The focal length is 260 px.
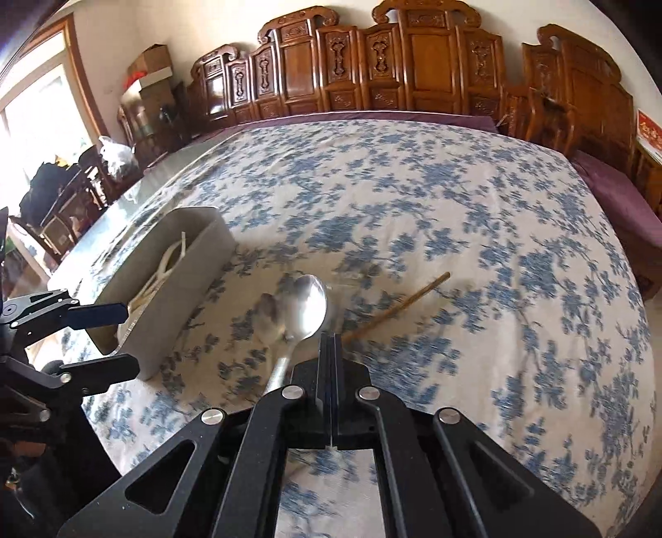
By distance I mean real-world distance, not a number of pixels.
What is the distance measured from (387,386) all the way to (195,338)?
0.183m

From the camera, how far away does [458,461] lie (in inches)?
1.80

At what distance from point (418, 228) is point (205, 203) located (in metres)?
0.363

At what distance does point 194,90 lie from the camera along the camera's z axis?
4.459 feet

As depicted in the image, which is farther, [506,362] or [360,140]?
[360,140]

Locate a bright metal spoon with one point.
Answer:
[308, 302]

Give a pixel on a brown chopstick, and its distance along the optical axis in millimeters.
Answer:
(397, 306), 208 millimeters

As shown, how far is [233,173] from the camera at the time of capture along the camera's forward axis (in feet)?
1.566

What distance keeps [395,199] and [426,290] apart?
5.77 inches

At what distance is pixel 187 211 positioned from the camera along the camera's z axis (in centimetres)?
29.8

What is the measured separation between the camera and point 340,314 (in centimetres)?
21.3

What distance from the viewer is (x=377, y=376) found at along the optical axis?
0.173 meters

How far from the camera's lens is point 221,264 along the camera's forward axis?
0.276 meters

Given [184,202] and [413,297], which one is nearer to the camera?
[413,297]

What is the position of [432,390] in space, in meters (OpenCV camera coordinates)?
(0.073, 0.078, 0.157)

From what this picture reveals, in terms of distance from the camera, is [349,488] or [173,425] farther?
[173,425]

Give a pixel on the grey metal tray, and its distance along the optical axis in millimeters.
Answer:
(186, 290), 231 millimeters

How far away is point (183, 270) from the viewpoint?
0.731ft

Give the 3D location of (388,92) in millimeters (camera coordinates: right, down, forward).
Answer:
(285, -899, 963)

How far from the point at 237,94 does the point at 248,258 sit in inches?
64.79
